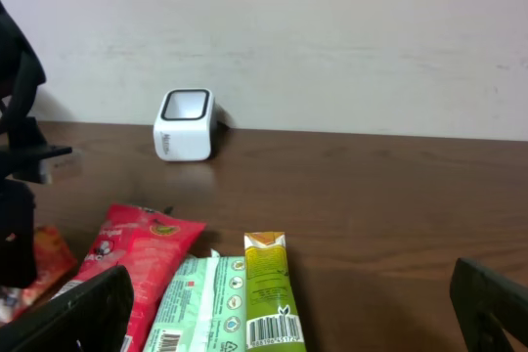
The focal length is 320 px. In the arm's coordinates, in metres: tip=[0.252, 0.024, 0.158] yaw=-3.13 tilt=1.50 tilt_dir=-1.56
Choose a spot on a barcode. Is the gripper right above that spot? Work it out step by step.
Barcode: pixel (272, 329)
Going straight down, the gripper lands: below the picture
Gap right in the picture ≈ -0.010 m
Gap up in the picture ≈ 0.061 m
Picture right, in the arm's axes = (cos(yaw), sin(yaw)) = (cos(-3.13), sin(-3.13)) = (-1.000, -0.012)
Picture up, in the arm's axes = (-sin(yaw), cos(yaw)) = (0.012, -1.000)
Move = gap right × picture right + gap up × picture up = -0.010 × (-1.000, -0.012) + 0.061 × (0.012, -1.000) = (0.011, -0.061) m
New position = tip + move = (0.252, 0.024) + (0.011, -0.061) = (0.263, -0.037) m
Distance to move = √(0.011² + (-0.061)²) = 0.062 m
Lined up (within 0.02 m)? 0.062 ≥ 0.02, so no
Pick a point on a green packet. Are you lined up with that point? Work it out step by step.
Green packet: pixel (200, 316)
Going straight down, the gripper lands: below the picture
Gap right in the picture ≈ -0.070 m
Gap up in the picture ≈ 0.098 m
Picture right, in the arm's axes = (cos(yaw), sin(yaw)) = (cos(-3.13), sin(-3.13)) = (-1.000, -0.012)
Picture up, in the arm's axes = (-sin(yaw), cos(yaw)) = (0.012, -1.000)
Move = gap right × picture right + gap up × picture up = -0.070 × (-1.000, -0.012) + 0.098 × (0.012, -1.000) = (0.071, -0.097) m
New position = tip + move = (0.252, 0.024) + (0.071, -0.097) = (0.323, -0.073) m
Distance to move = √(0.071² + (-0.097)²) = 0.120 m
Lined up (within 0.02 m)? 0.120 ≥ 0.02, so no
